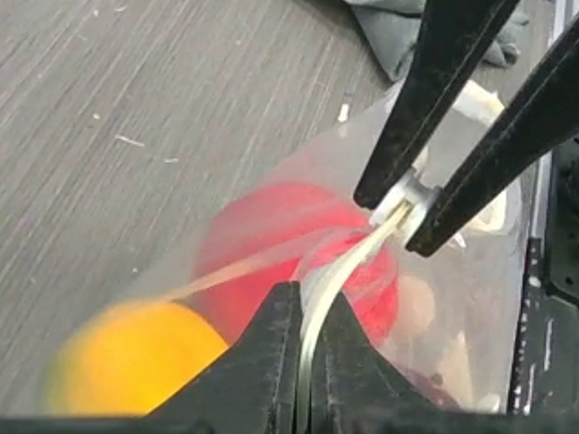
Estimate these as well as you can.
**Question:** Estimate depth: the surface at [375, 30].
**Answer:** About 53.2 cm

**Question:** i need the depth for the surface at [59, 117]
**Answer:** About 41.7 cm

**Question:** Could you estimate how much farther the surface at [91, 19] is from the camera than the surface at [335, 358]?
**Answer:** About 36.6 cm

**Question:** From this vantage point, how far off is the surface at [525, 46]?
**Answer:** About 62.2 cm

